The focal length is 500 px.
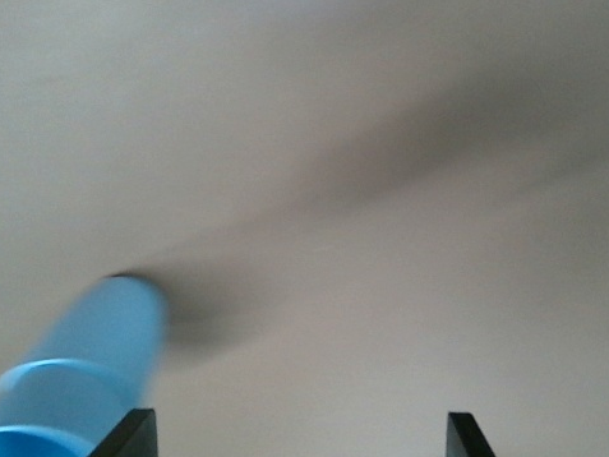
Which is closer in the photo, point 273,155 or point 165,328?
point 273,155

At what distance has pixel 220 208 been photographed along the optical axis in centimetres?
34.7

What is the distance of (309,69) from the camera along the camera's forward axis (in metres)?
0.30

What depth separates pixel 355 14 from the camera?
29.0cm

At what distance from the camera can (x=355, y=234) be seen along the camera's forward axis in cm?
35.6

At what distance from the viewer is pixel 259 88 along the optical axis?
310mm

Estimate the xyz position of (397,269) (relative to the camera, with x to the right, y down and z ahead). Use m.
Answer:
(0.071, 0.031, 0.370)

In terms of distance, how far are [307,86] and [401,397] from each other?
0.28 metres

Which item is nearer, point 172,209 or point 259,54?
point 259,54

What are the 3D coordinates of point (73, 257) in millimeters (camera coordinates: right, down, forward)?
(-166, 21, 366)

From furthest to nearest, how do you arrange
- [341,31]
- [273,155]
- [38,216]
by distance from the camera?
[38,216], [273,155], [341,31]

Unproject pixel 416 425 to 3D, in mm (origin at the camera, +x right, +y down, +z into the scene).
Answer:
(105, 184, 447)

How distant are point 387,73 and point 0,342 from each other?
358 mm

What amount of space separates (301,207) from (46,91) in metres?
0.17

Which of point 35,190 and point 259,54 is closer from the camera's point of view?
point 259,54

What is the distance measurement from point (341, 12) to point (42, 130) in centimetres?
20.0

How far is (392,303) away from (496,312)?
8.6cm

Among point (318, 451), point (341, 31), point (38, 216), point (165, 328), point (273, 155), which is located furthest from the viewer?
point (318, 451)

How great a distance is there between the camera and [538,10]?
11.32 inches

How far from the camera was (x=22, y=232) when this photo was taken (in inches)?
14.06

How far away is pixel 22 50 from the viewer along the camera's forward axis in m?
0.30

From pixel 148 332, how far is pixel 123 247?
69mm

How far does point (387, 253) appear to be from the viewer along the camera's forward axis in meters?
0.36
